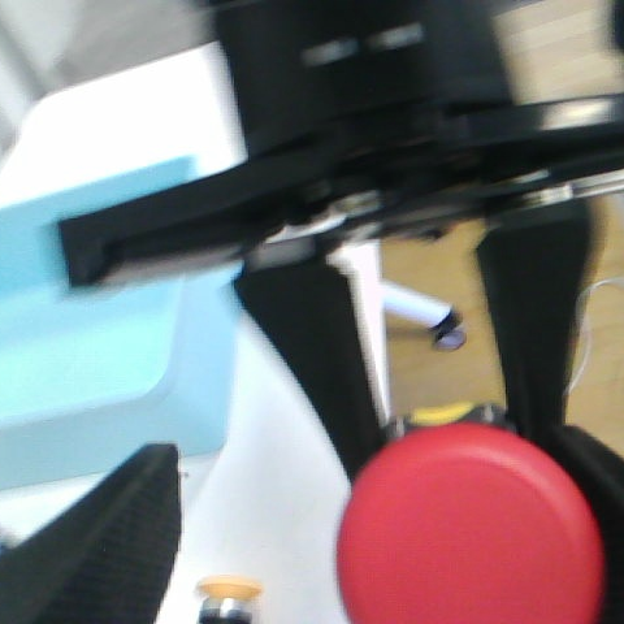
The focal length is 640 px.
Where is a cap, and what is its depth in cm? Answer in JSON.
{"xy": [469, 527], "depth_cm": 8.7}
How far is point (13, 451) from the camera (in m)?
0.396
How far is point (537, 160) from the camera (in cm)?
15.0
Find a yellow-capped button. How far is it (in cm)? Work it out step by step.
Location: (229, 599)
Edge pixels: (202, 599), (258, 599)
Apparent size = 258 - 202 = 56 px
Physical size ~ 2.8 cm
Distance from the camera = focal length * physical size / apparent size = 640 * 2.8 / 56 = 32.0 cm
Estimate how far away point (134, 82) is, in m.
0.795
